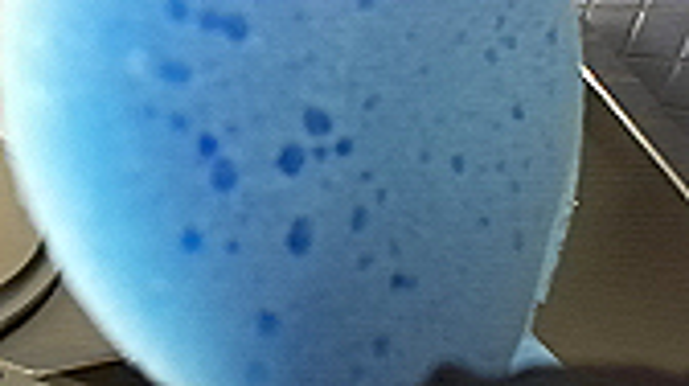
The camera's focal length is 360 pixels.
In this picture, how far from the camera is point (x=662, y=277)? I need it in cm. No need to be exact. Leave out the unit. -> 23
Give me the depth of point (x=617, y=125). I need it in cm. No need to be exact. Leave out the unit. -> 23
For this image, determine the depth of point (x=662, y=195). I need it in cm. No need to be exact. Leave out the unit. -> 22
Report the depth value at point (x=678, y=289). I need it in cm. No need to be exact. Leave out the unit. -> 22
